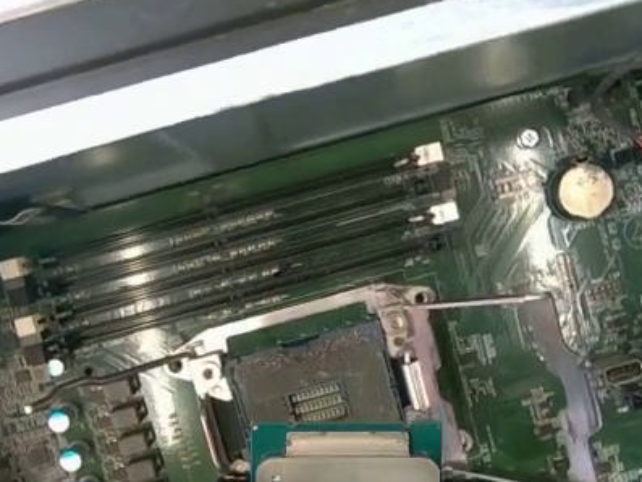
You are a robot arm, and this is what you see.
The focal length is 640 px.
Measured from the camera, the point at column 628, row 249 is 0.24 m away.
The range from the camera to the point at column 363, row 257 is 0.24 m.
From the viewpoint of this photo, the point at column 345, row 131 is 0.23 m away.
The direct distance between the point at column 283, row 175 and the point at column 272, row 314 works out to 0.05 m.
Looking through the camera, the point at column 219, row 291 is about 0.24 m away.
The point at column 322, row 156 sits 0.24 m from the camera.
